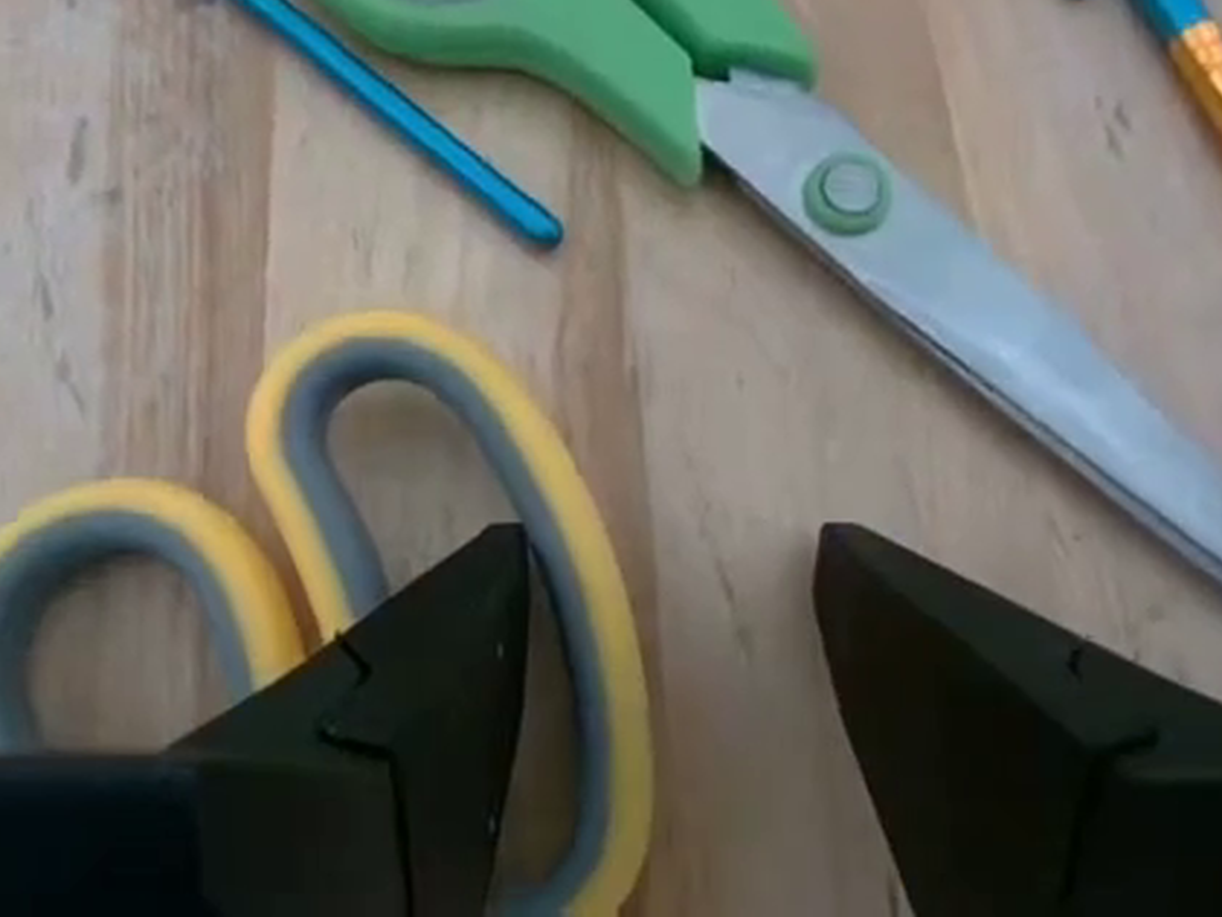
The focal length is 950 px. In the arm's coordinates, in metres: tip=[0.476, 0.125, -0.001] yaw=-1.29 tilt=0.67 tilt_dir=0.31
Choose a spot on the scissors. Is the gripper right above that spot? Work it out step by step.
Scissors: pixel (126, 515)
Going straight down, the gripper lands at: (669, 563)
Error right in the picture ≈ -0.059 m
Error up in the picture ≈ 0.004 m
Picture right, in the arm's axes = (cos(yaw), sin(yaw)) = (cos(-1.29), sin(-1.29)) = (0.277, -0.961)
Picture up, in the arm's axes = (-sin(yaw), cos(yaw)) = (0.961, 0.277)
Move = error right × picture right + error up × picture up = -0.059 × (0.277, -0.961) + 0.004 × (0.961, 0.277) = (-0.012, 0.058) m
Goal = tip + move = (0.476, 0.125) + (-0.012, 0.058) = (0.464, 0.183) m
Distance to move = √((-0.012)² + 0.058²) = 0.059 m
Lined up (within 0.02 m)? 0.059 ≥ 0.02, so no
